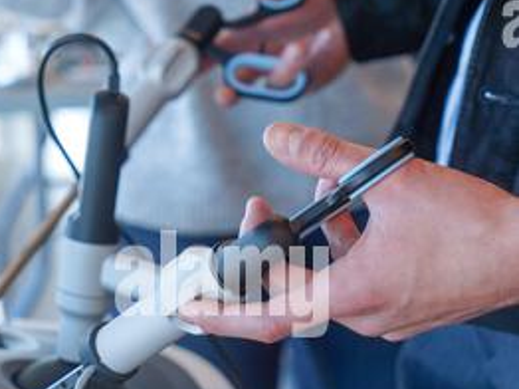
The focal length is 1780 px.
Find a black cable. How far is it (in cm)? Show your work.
Pixel: (42, 82)
Edge pixels: (56, 145), (86, 32)
Span in the image = sqrt((86 - 56)^2 + (145 - 32)^2) = 117 px
Real span ≈ 8.8 cm
Depth = focal length * real span / span in the image = 1780 * 8.8 / 117 = 133.9 cm
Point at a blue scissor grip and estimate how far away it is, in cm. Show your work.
Pixel: (262, 88)
Edge pixels: (224, 66), (304, 92)
Span in the image = sqrt((304 - 224)^2 + (92 - 66)^2) = 84 px
Real span ≈ 8.0 cm
Depth = focal length * real span / span in the image = 1780 * 8.0 / 84 = 169.5 cm
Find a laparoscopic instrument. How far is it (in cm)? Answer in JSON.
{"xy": [214, 282], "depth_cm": 119.4}
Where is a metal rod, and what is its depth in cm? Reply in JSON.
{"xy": [28, 251], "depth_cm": 159.3}
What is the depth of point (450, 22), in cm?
143.9
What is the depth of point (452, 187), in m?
1.190
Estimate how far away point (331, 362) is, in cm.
189.0
